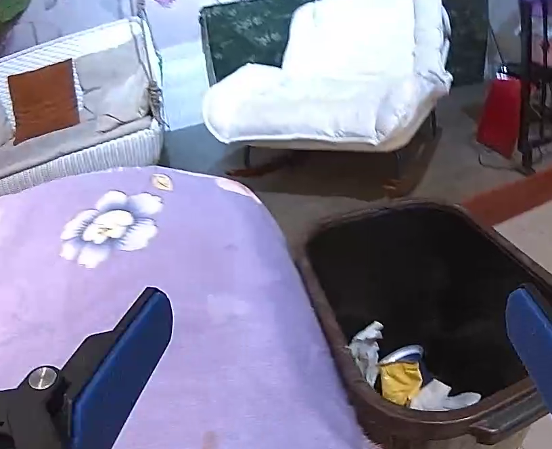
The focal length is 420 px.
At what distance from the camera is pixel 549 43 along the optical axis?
46.07 inches

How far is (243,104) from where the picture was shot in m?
1.421

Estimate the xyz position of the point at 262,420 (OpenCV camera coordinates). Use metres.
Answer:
(-0.011, 0.115, 0.228)

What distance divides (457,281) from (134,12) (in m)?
2.595

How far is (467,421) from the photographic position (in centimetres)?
22.8

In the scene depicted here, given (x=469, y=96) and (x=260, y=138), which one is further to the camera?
(x=469, y=96)

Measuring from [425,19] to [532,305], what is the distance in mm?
1885

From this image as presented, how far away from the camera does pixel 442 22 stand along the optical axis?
158.3 cm

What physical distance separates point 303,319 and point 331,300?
0.699ft

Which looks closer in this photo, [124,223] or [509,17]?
[124,223]

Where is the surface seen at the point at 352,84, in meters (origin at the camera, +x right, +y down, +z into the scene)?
(0.291, -0.544, 1.549)

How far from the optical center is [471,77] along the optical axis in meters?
2.569

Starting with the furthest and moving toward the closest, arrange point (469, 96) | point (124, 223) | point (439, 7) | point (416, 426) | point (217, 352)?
point (469, 96)
point (439, 7)
point (124, 223)
point (217, 352)
point (416, 426)

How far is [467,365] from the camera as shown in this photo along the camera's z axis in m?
0.478

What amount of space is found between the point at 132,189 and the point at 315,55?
1557mm

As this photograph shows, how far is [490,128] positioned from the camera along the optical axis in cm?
159.3

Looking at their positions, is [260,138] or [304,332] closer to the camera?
[304,332]

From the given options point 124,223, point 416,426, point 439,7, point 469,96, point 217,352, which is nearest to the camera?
point 416,426

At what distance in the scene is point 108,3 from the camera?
2258mm

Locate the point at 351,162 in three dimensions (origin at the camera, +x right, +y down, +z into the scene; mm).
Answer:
(305, -252, 1662)

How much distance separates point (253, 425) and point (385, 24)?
1.883 metres

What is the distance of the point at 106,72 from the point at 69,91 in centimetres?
21.2

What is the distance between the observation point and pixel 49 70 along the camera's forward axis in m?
1.710
